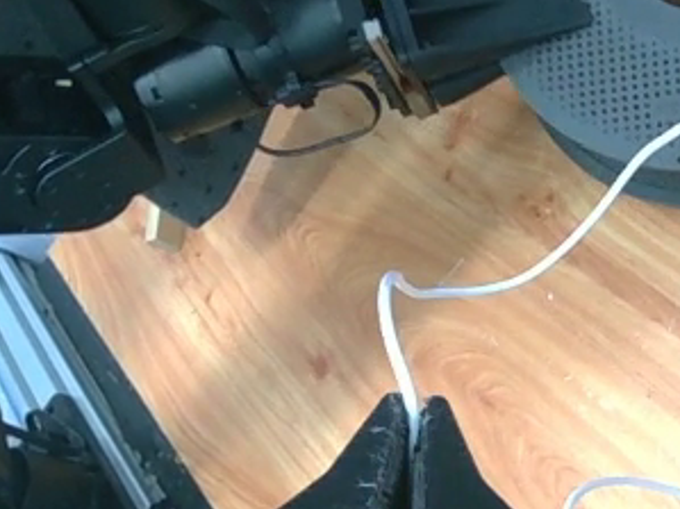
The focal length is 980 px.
Compare the depth of point (67, 146) and point (146, 355); which is closer to the camera? Tell me briefly.
Of point (67, 146) and point (146, 355), nearest the camera position is point (67, 146).
For my depth test, please say which of point (556, 76) and point (387, 126) is the farther object. Tell me briefly.
Between point (556, 76) and point (387, 126), the one lying at greater depth is point (387, 126).
Point (94, 346) is how far from the camera? Measure in centimetres. Tell me briefly.
The z-distance from the camera to point (94, 346) is 78.3 cm.
From this vantage point, how far off is point (287, 153)? Measure in centimetres. Tell me briefly.
Point (287, 153) lies at roughly 68.7 cm from the camera.
Let me know the depth of point (214, 398). Measure in centimetres. Tell me briefly.
The distance between the lens and point (214, 398) is 66.5 cm.
